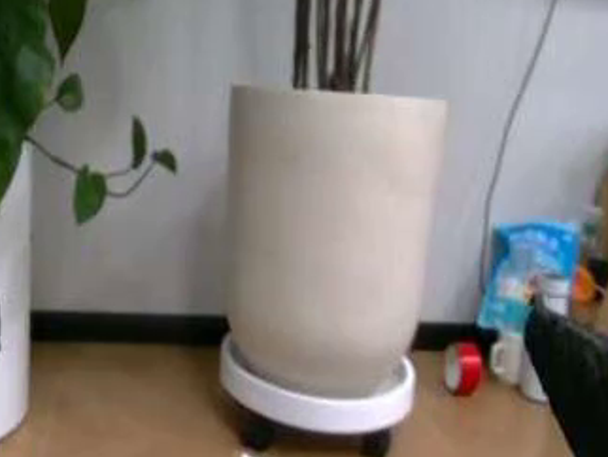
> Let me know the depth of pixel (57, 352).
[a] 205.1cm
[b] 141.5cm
b
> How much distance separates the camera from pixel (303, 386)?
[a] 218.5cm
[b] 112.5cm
b
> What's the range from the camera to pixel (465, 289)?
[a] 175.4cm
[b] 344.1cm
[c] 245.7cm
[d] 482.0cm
a
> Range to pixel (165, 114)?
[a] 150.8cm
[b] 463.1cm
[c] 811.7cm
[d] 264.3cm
a
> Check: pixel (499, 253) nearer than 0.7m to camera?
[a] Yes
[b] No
b
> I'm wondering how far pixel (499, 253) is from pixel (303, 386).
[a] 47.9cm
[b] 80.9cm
b
